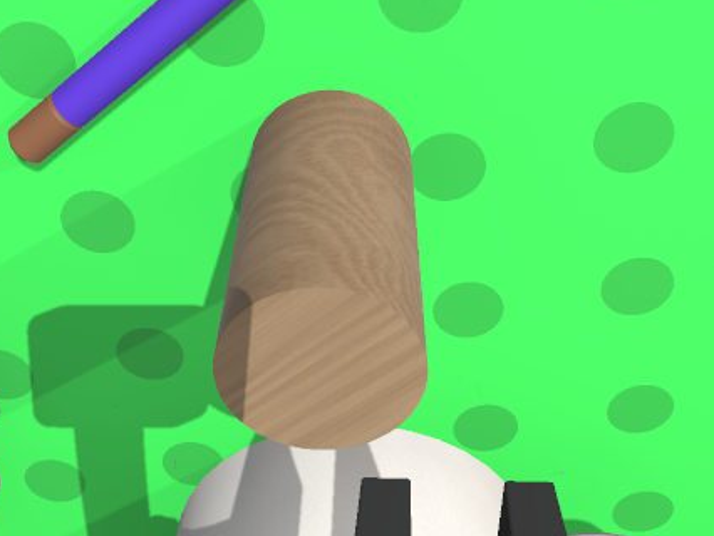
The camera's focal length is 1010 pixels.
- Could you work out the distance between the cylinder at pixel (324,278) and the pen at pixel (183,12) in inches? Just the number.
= 2.4
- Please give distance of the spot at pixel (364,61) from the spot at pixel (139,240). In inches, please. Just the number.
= 2.4
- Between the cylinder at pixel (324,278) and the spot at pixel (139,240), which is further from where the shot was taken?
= spot at pixel (139,240)
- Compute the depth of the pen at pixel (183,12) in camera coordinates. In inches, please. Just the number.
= 6.7
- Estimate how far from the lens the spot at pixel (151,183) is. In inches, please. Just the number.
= 7.9
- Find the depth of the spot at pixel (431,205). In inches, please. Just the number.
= 8.0
